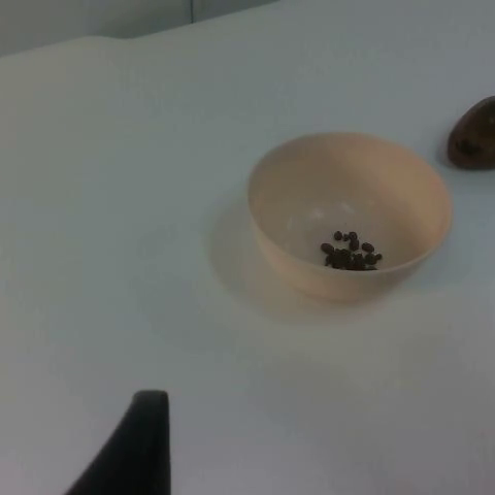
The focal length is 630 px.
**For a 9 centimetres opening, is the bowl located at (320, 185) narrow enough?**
No.

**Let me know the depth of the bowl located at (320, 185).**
In camera coordinates, the bowl located at (320, 185) has a depth of 523 millimetres.

